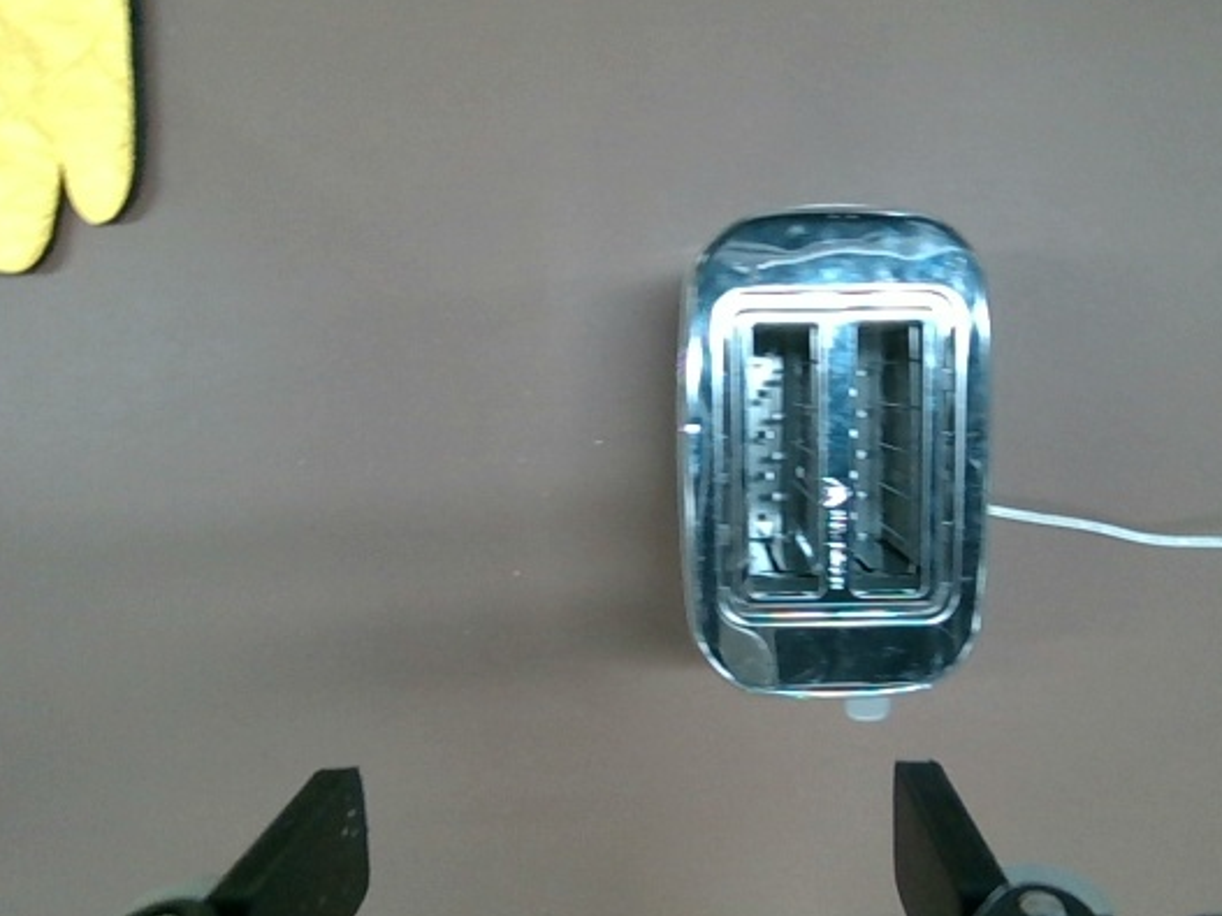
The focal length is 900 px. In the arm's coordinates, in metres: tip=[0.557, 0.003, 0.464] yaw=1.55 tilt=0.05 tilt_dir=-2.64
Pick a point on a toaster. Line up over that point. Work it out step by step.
Toaster: pixel (835, 451)
Where the gripper would land: (679, 531)
Offset right in the image ≈ 0.079 m
Offset up in the image ≈ 0.040 m
Image right, in the arm's axes = (cos(yaw), sin(yaw)) = (cos(1.55), sin(1.55)) = (0.021, 1.000)
Image up, in the arm's axes = (-sin(yaw), cos(yaw)) = (-1.000, 0.021)
Move = offset right × image right + offset up × image up = 0.079 × (0.021, 1.000) + 0.040 × (-1.000, 0.021) = (-0.038, 0.080) m
Goal = tip + move = (0.557, 0.003) + (-0.038, 0.080) = (0.519, 0.083) m
Distance to move = √((-0.038)² + 0.080²) = 0.089 m
Lined up before the move (within 0.02 m)? 0.089 ≥ 0.02, so no
